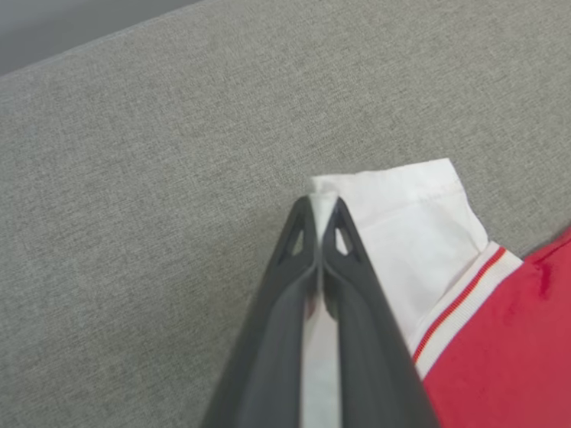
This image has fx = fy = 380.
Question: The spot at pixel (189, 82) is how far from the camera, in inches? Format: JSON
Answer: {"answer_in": 7.9}

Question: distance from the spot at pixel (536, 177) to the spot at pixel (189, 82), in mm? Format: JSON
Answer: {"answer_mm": 198}

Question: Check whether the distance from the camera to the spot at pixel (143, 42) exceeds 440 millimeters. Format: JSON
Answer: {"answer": false}

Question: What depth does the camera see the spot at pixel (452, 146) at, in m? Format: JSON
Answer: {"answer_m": 0.199}

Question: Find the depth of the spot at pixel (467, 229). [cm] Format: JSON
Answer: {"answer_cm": 18.4}

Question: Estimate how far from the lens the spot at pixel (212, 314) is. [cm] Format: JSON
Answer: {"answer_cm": 17.2}

